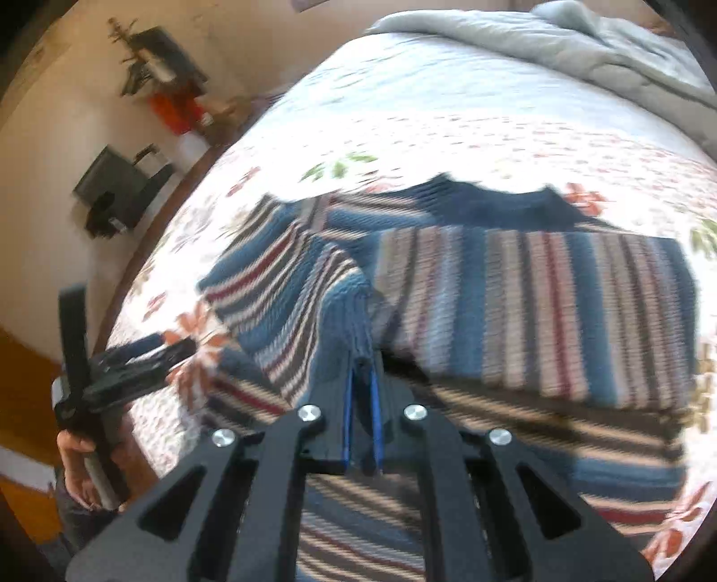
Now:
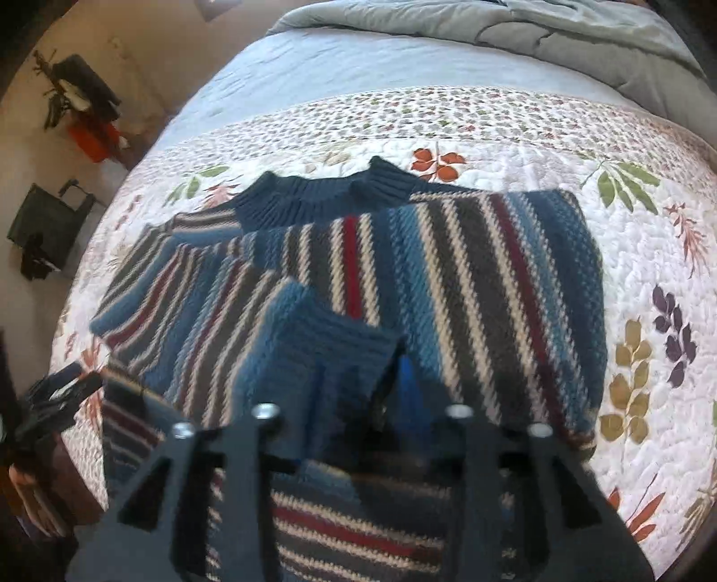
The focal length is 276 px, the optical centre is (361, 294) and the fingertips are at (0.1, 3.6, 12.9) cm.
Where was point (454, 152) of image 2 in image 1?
[595, 191]
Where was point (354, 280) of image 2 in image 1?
[554, 284]
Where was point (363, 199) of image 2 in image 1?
[545, 218]
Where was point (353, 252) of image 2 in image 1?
[551, 262]
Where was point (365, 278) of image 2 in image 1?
[562, 284]
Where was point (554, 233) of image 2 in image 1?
[675, 272]
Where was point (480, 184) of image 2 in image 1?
[617, 223]
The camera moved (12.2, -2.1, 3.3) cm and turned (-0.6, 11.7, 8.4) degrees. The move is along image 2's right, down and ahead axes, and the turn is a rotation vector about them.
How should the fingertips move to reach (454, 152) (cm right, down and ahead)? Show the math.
Match in image 1: (595, 191)
Lens distortion: too large to triangulate
Depth by eye ≈ 25.2 cm
Right of the camera ≈ 9.8 cm
Down from the camera ≈ -15.0 cm
Offset = (right, down, depth) - fingertips = (9.8, -15.0, 25.2) - (0.1, 3.6, 12.9) = (9.7, -18.6, 12.3) cm
Between the fingers? no
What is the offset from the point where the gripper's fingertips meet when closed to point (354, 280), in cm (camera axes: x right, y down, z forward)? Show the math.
Match in image 1: (554, 284)
Lens distortion: too large to triangulate
Depth by eye ≈ 18.6 cm
Right of the camera = (x - centre x) · depth / focal length = (354 - 361) · 18.6 / 276 = -0.5 cm
Down from the camera = (y - centre y) · depth / focal length = (280 - 294) · 18.6 / 276 = -0.9 cm
Offset = (right, down, depth) - fingertips = (-0.5, -0.9, 18.6) - (0.1, 3.6, 12.9) = (-0.6, -4.5, 5.7) cm
Between the fingers? no
